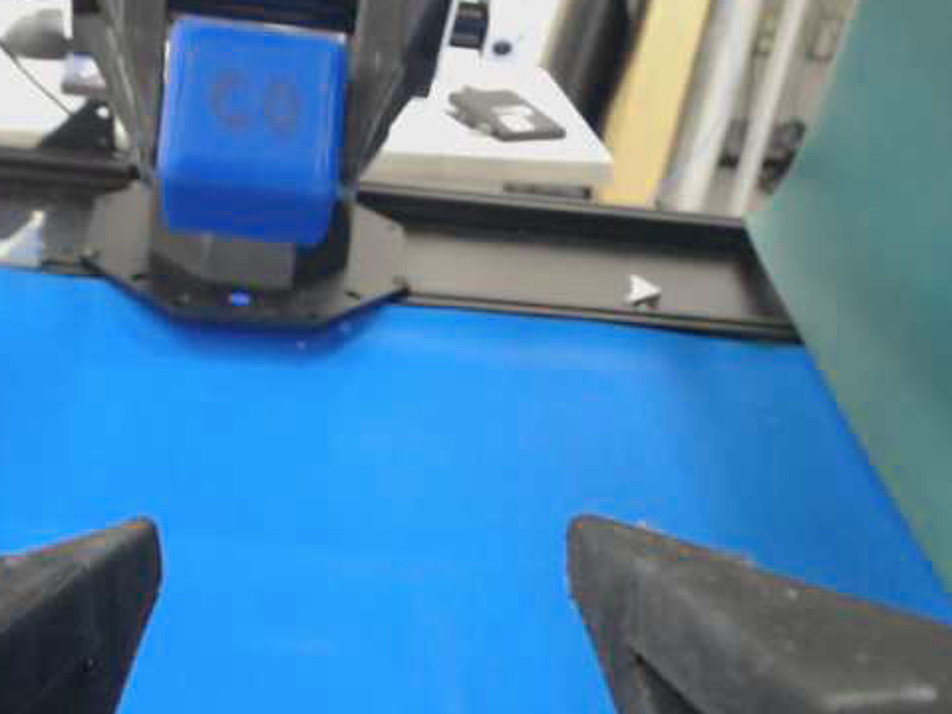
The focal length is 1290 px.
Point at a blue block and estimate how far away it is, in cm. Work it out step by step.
Position in the image: (257, 92)
Edge pixels: (241, 234), (264, 27)
Span in pixels = √((264 - 241)² + (234 - 27)²) = 208 px
Real span ≈ 4.5 cm
Distance = focal length · real span / span in pixels = 1290 · 4.5 / 208 = 27.9 cm
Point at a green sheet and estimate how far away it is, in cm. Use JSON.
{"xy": [893, 237], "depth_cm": 77.3}
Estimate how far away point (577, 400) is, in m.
0.74
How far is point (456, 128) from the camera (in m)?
1.23
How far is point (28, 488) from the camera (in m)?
0.61
